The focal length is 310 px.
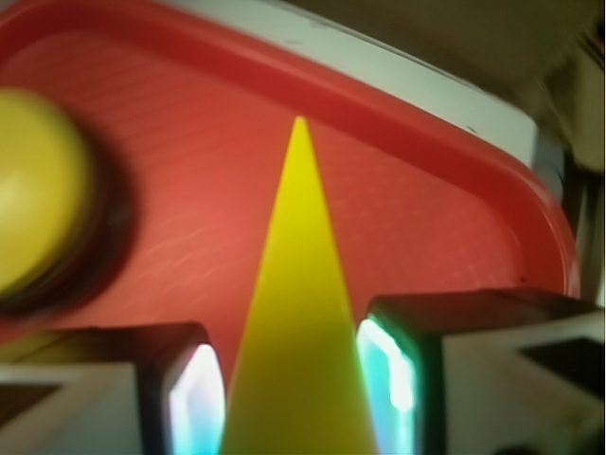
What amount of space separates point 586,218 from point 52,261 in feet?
0.776

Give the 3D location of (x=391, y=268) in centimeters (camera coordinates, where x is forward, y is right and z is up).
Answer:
(13.4, 4.5, -1.6)

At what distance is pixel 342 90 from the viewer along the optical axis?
0.129m

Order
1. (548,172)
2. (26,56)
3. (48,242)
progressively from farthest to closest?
(548,172)
(26,56)
(48,242)

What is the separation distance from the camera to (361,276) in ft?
0.433

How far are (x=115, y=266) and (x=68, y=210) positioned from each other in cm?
3.5

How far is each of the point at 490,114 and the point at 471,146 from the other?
0.050 meters

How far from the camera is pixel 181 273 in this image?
4.87 inches

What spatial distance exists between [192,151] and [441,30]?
5.45 inches

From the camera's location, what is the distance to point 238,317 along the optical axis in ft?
0.403

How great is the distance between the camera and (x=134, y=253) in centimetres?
12.3

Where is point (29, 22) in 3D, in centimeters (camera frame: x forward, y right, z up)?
(12.8, -12.2, 9.9)

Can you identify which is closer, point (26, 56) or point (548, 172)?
point (26, 56)

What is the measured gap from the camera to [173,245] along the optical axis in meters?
0.125

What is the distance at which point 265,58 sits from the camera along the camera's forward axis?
0.128m

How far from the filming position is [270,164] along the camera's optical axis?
0.445 ft

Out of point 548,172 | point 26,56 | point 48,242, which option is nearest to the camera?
point 48,242

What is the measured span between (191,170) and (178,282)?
4.7 centimetres

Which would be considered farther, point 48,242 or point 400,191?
point 400,191

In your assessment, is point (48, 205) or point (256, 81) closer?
point (48, 205)

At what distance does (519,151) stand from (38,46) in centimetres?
25.0

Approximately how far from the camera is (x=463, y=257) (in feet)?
0.456

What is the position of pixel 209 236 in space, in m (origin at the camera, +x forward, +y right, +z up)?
(0.127, -0.032, -0.002)
